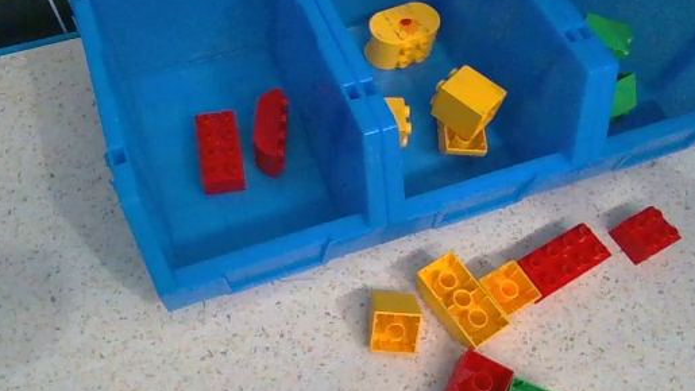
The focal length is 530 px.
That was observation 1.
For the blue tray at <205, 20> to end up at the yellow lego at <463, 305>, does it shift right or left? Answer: Right
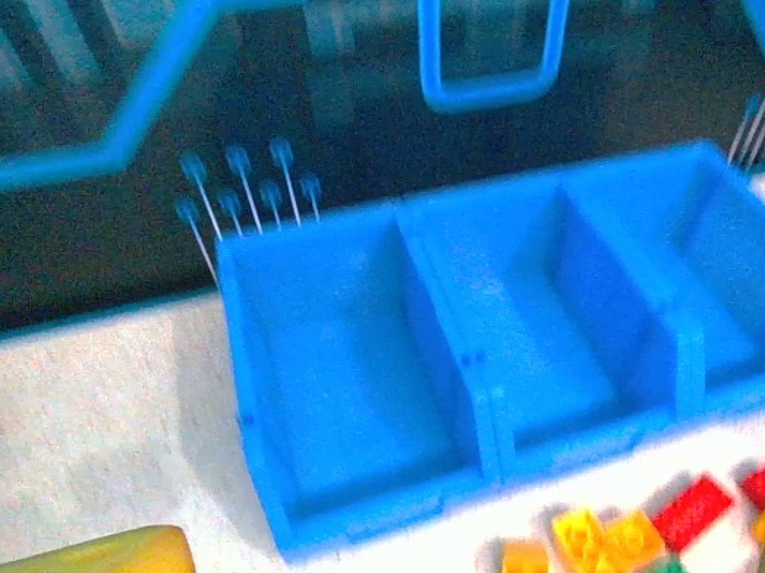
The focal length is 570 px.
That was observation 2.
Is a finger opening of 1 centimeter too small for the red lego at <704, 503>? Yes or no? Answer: Yes
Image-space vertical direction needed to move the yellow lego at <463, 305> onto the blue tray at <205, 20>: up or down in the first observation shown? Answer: Up
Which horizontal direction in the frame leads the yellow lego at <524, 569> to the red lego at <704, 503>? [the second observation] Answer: Right
